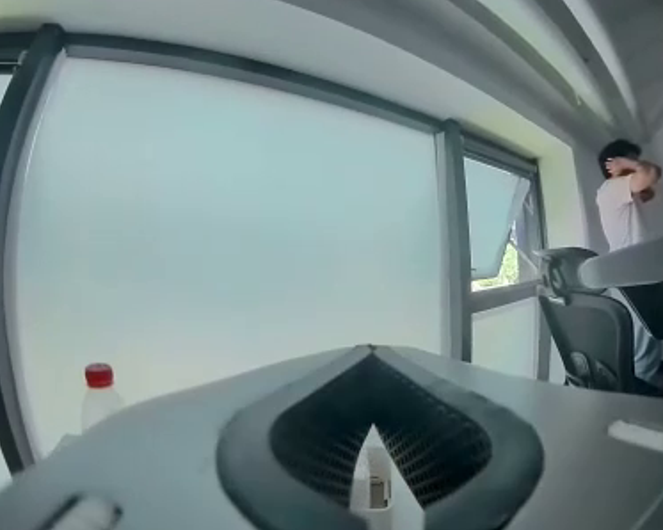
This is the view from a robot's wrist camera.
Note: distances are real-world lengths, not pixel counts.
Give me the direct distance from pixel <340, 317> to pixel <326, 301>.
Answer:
approx 84 millimeters
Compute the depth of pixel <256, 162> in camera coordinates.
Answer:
Approximately 865 millimeters.
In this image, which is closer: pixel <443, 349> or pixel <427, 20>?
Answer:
Pixel <427, 20> is closer.
